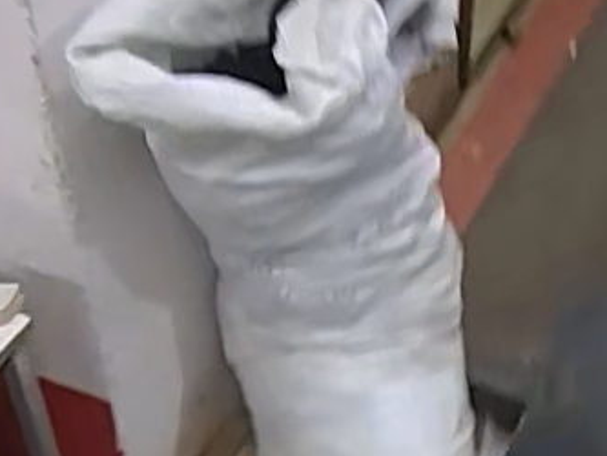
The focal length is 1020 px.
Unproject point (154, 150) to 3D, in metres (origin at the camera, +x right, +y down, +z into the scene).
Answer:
(-0.191, -0.099, 1.291)

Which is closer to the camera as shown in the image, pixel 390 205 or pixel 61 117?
pixel 61 117

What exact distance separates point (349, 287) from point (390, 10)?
2.598ft

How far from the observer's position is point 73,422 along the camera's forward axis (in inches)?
63.57

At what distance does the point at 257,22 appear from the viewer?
136.4 cm

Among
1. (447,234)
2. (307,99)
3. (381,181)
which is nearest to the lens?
(307,99)

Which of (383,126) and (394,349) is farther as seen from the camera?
(394,349)

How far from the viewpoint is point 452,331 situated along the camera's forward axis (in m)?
1.66

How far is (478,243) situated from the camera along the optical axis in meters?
2.38

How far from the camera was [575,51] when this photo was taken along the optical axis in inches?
109.96

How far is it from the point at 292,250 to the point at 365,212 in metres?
0.12

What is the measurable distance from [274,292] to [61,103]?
0.50 meters

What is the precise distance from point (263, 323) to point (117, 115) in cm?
62.2

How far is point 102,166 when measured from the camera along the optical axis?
129.2cm

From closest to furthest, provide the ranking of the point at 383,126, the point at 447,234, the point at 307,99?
the point at 307,99 < the point at 383,126 < the point at 447,234

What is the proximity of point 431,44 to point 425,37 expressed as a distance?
0.03m

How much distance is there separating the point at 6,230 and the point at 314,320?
0.49 meters

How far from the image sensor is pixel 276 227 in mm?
1358

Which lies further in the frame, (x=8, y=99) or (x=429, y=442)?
(x=429, y=442)

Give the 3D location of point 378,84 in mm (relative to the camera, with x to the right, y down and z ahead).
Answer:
(90, -176, 1271)

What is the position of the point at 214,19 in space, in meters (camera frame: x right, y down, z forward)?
(-0.118, -0.274, 1.336)

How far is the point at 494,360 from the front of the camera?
5.929 feet

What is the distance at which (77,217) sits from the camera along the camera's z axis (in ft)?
4.41
